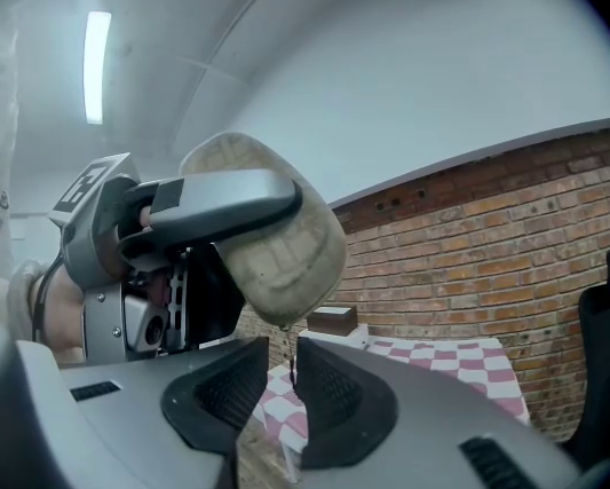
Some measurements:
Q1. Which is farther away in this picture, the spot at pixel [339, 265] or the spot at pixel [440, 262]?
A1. The more distant is the spot at pixel [440, 262].

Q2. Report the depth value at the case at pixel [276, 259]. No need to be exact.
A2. Approximately 88 millimetres.

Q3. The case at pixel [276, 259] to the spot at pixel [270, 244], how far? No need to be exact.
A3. Somewhere around 9 millimetres.

